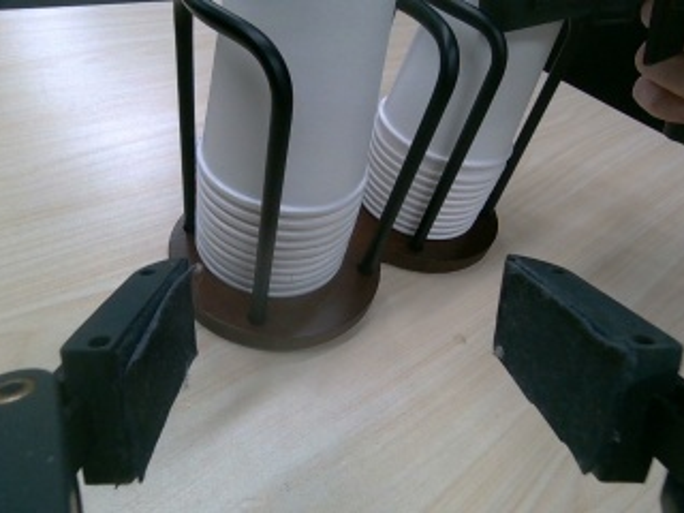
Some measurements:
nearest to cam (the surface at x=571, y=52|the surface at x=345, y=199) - The surface at x=345, y=199.
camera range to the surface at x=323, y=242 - 19.8cm.
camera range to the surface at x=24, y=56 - 33.4cm.
